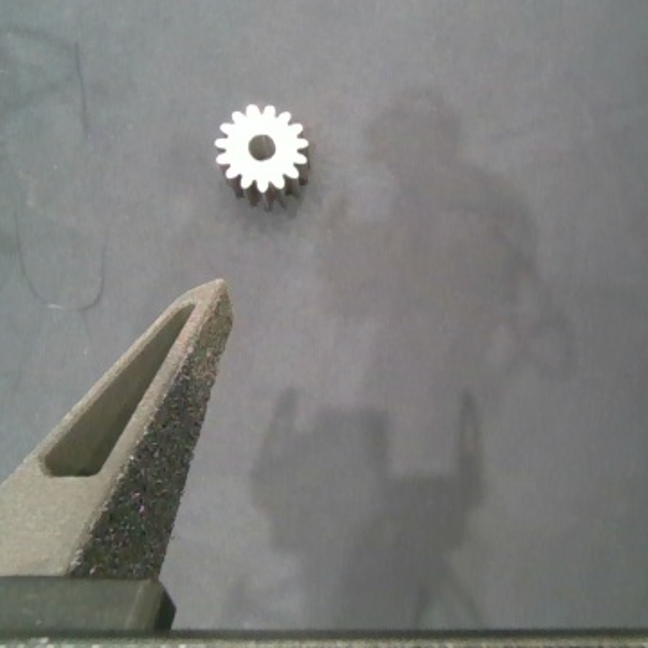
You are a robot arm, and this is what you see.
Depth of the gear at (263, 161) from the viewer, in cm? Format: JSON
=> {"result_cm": 34.3}
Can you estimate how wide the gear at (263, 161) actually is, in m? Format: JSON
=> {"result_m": 0.050}
